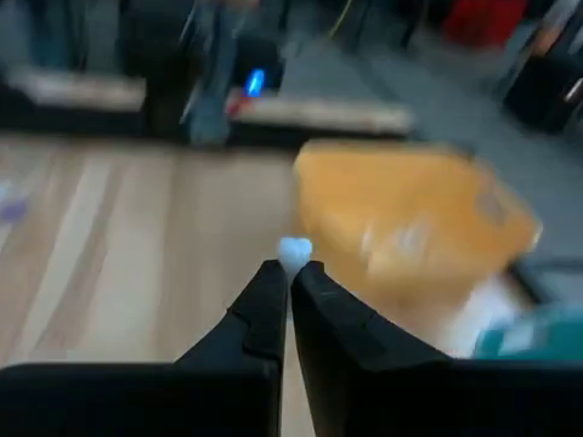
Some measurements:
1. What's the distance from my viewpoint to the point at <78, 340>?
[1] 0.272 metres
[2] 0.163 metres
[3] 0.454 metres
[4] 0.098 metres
1
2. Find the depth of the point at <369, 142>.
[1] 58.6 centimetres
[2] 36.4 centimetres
1
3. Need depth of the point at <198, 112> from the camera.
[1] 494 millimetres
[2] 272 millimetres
1
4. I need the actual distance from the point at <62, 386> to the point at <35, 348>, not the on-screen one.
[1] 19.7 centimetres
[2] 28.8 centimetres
2
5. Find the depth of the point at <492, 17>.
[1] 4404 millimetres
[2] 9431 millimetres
1
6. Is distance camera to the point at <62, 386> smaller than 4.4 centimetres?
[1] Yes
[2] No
1
